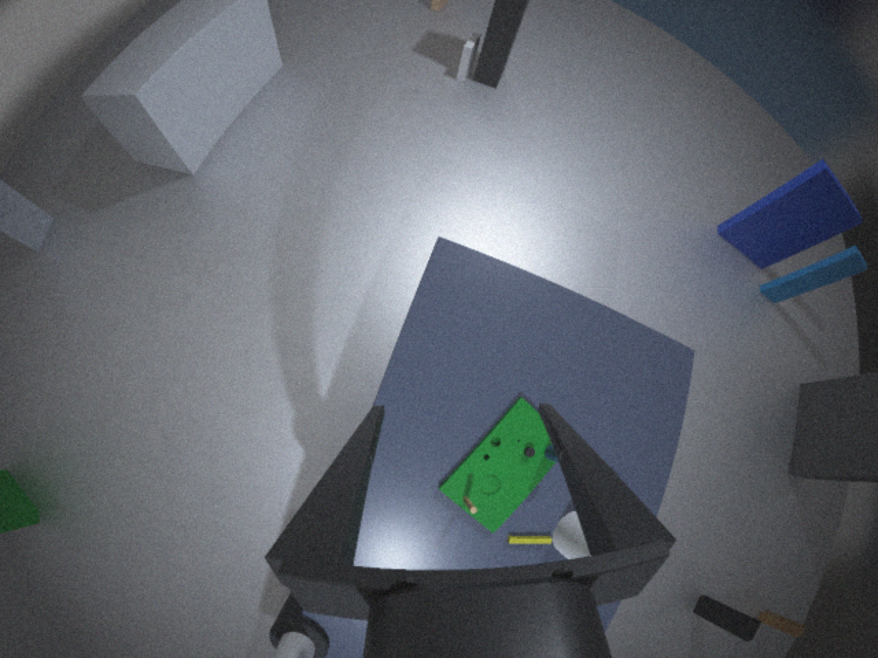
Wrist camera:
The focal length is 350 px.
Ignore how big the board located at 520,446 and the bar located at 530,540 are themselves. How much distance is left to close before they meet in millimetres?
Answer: 25 mm
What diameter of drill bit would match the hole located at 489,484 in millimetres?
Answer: 29 mm
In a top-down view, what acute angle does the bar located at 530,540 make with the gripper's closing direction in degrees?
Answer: 10°
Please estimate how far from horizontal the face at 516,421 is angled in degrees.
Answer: 0°
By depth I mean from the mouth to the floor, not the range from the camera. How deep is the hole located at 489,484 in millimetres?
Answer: 3 mm
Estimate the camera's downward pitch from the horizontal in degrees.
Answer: 76°
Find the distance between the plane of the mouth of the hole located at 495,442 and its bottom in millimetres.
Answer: 8 mm
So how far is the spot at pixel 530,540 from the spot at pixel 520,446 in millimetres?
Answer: 142 mm
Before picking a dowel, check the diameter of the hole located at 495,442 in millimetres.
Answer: 14 mm
